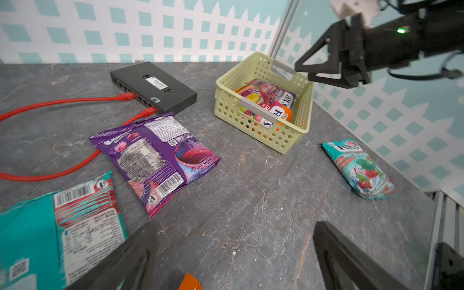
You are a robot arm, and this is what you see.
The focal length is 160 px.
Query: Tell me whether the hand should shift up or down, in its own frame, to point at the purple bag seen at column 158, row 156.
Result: down
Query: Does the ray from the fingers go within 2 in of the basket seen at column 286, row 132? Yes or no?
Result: No
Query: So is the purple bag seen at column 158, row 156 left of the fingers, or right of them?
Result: left
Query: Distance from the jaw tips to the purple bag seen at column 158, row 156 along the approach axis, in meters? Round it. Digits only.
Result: 0.16
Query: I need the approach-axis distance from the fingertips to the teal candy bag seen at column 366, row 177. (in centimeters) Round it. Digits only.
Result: 23
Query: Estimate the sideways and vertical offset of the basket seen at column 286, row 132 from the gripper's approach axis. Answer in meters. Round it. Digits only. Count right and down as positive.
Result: 0.11, 0.05
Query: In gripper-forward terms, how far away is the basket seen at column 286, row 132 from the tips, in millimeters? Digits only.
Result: 242
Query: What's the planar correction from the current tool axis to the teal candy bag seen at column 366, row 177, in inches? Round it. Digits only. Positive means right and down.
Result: 12, 6
